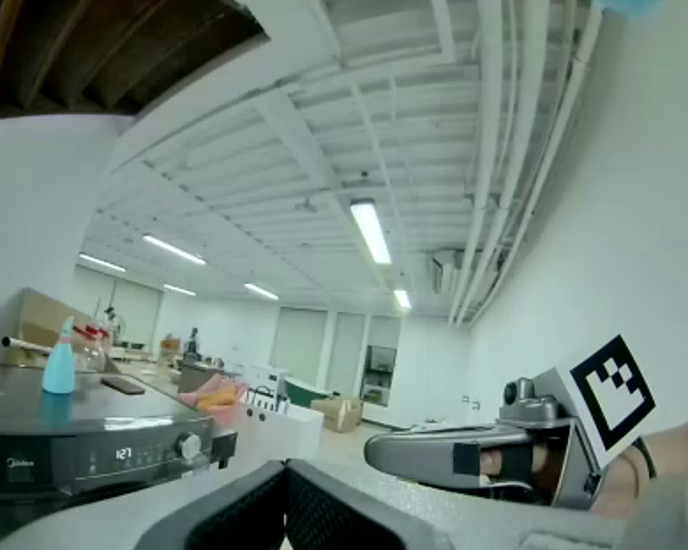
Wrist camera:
- What's the z-distance of the spot at [309, 300] from the camera? I need it in feet. Roughly is fine.
- About 19ft.
- What's the 3D distance the dial seen at [191, 445] to the spot at [247, 314]? I need it in feet. Roughly is fine.
- About 19ft.
- From this vantage point, how far off is the spot at [122, 379]? I need it in feet. Roughly is fine.
- About 2ft.
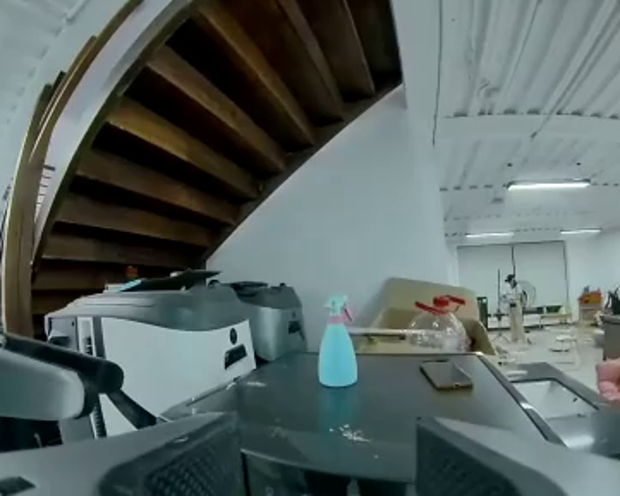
- What's the z-distance of the wooden stair underside seen at [229, 93] from the camera? I need it in feet. Roughly is fine.
- About 4ft.
- What's the 3D distance the spot at [279, 301] to the spot at [291, 60]? I need it in feet. Roughly is fine.
- About 4ft.
- From this vantage point, how far off is the spot at [478, 105]? I need it in feet. Roughly is fine.
- About 7ft.
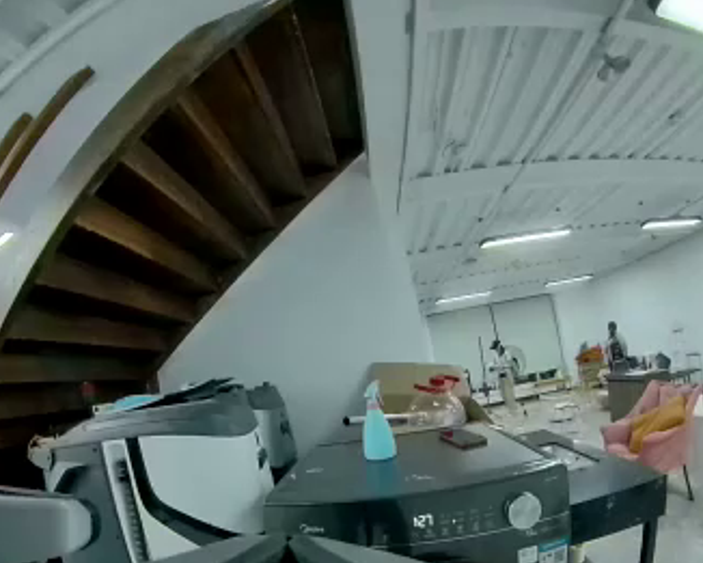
- What's the z-distance of the spot at [214, 111] from the camera? I need it in feet. Roughly is fine.
- About 4ft.
- What's the 3D distance the spot at [535, 130] to the dial seen at [525, 516]? I need it in feet. Roughly is fine.
- About 10ft.
- From this vantage point, how far off is the spot at [421, 197]? I need it in feet. Roughly is fine.
- About 10ft.
